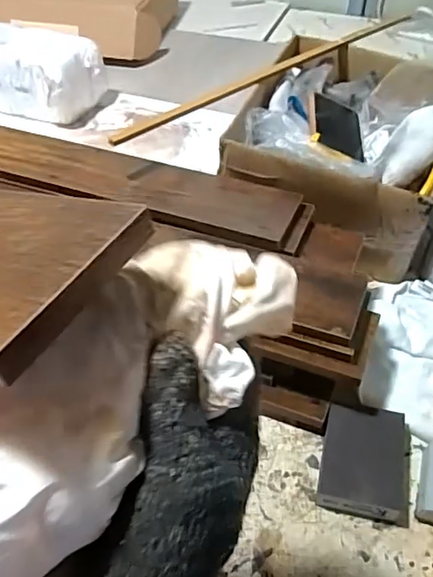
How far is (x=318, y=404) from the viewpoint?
47.6cm

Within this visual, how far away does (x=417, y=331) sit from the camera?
55.1 cm

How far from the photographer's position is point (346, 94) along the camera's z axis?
76.4 cm

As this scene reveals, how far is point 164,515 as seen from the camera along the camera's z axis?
0.564ft

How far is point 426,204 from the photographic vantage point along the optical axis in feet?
1.816

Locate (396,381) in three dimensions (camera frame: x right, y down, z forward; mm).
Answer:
(188, 105, 528)

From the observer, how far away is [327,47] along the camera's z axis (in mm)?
760

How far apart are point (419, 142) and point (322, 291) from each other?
0.220 meters

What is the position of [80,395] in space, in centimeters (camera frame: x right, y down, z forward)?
(-5.0, 4.2, 18.4)

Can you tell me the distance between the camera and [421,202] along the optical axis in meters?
0.554

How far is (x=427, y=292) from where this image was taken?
61.8 cm

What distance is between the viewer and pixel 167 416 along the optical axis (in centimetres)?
18.9

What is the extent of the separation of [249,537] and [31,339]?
33.1 cm

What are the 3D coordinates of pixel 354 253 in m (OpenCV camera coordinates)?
(0.142, -0.027, 0.538)

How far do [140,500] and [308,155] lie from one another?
46.7cm
